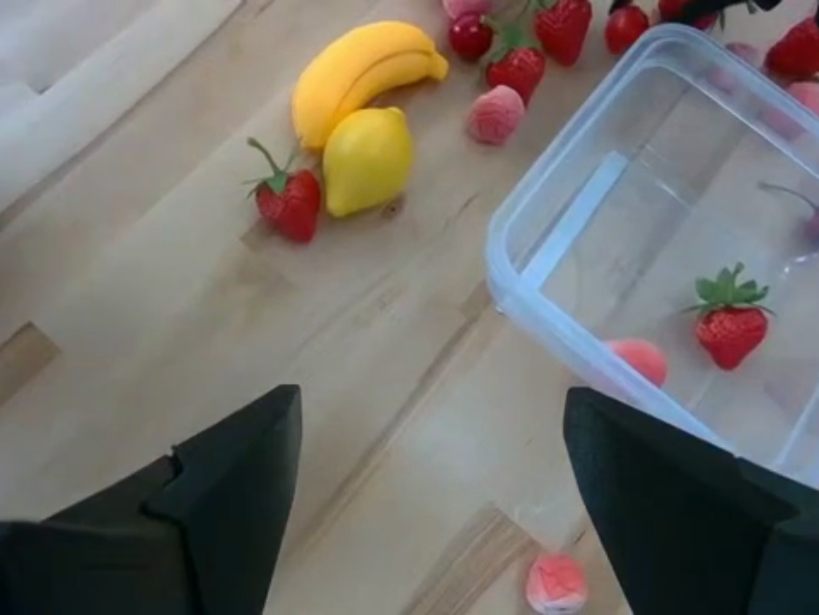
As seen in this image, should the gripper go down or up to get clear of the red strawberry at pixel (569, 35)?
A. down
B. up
A. down
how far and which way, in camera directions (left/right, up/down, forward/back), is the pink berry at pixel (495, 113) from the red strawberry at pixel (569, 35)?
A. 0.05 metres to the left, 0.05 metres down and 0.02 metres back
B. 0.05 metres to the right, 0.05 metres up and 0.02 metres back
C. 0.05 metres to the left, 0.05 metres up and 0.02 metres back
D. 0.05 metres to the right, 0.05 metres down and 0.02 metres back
A. 0.05 metres to the left, 0.05 metres down and 0.02 metres back
